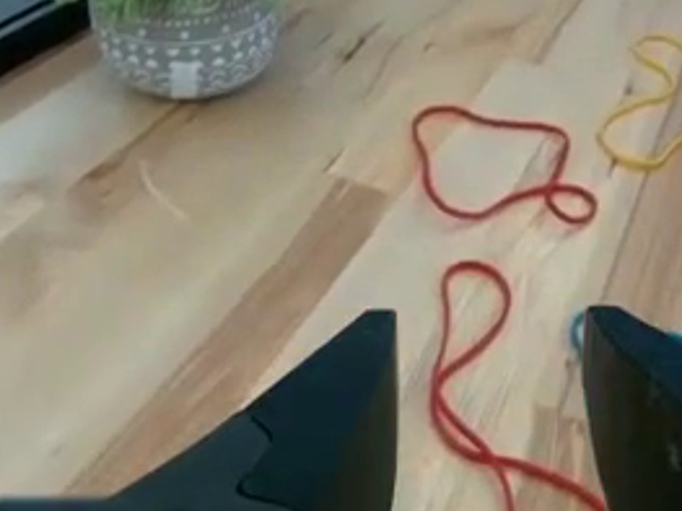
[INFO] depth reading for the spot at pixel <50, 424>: 28.9 cm.
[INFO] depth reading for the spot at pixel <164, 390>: 29.8 cm.
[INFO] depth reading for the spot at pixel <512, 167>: 39.5 cm.
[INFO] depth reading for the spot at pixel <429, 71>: 46.2 cm.
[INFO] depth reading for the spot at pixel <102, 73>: 45.6 cm.
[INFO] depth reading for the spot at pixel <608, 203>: 37.5 cm.
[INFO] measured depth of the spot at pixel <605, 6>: 53.0 cm.
